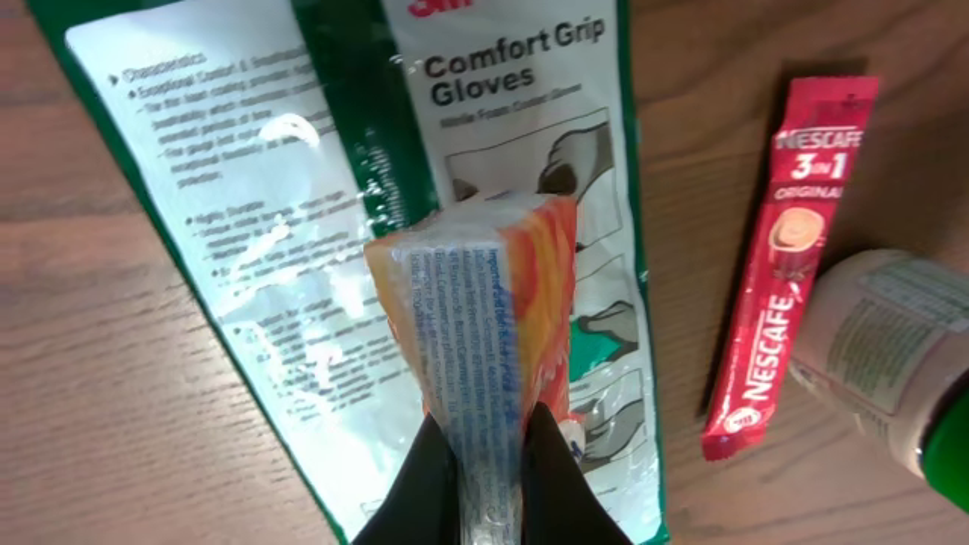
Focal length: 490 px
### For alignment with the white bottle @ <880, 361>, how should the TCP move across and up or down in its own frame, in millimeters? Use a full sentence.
To center the white bottle @ <880, 361> on the tool axis, the gripper moves 134 millimeters right and 24 millimeters down.

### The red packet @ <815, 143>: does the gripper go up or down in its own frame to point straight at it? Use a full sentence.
To aim directly at the red packet @ <815, 143>, the end effector must shift, in its own frame, up.

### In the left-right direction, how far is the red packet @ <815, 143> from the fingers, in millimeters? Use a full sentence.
Taken left-right from the claw, the red packet @ <815, 143> is located 109 millimeters right.

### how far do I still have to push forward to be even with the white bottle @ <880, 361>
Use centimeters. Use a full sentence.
Projected onto the approach axis, the distance from the fingertips to the white bottle @ <880, 361> comes to 6.5 centimeters.

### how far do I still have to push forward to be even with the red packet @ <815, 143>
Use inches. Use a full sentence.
The gripper's remaining advance to be level with the red packet @ <815, 143> is 3.6 inches.

